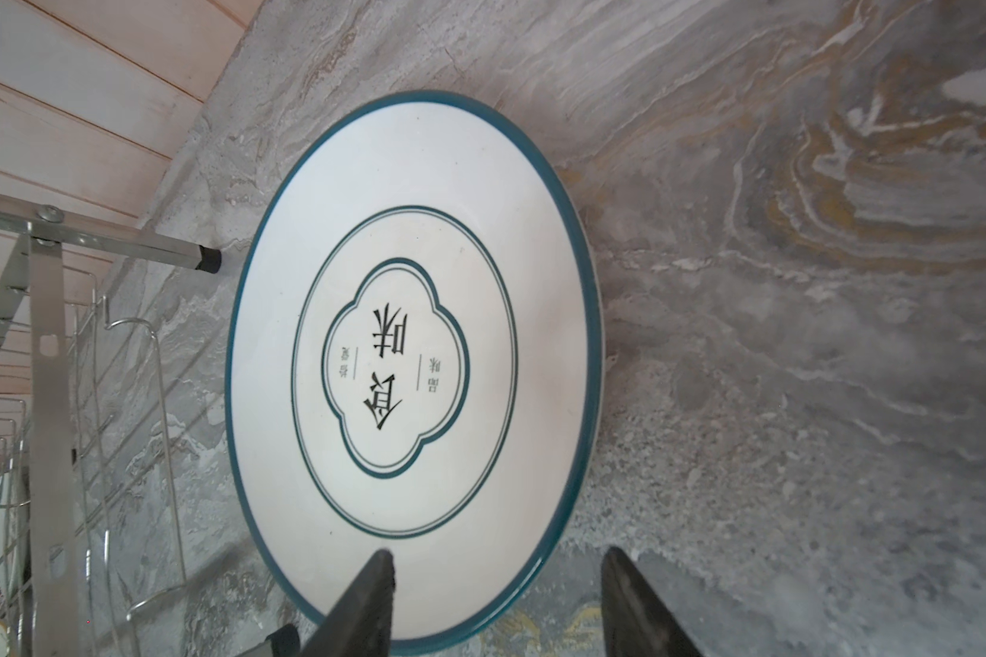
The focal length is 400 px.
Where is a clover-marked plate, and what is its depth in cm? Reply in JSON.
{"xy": [414, 352], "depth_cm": 17.2}
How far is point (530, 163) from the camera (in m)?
0.126
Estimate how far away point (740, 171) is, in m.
0.116
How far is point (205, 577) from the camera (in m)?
0.252
